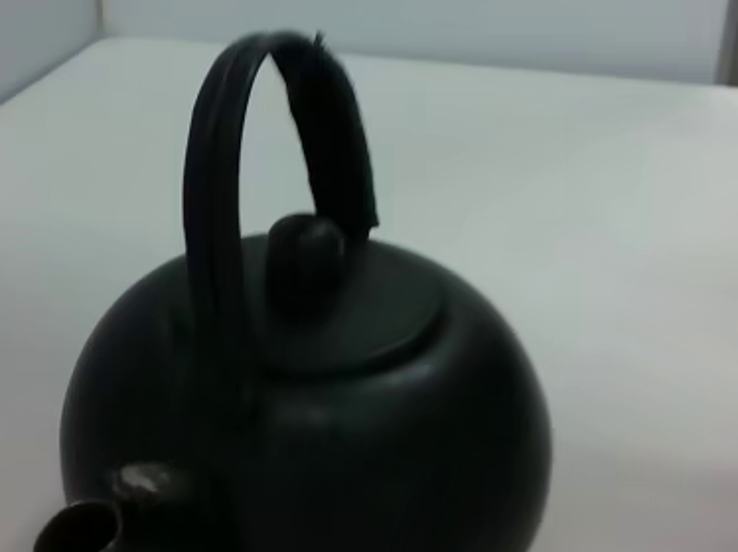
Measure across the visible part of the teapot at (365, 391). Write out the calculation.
Real size ≈ 12.4 cm
Endpoints: (132, 286), (550, 474)
Size in pixels = √((550 − 132)² + (474 − 286)²) = 458 px
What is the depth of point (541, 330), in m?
0.47
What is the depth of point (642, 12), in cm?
72.0
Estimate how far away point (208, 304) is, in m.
0.28
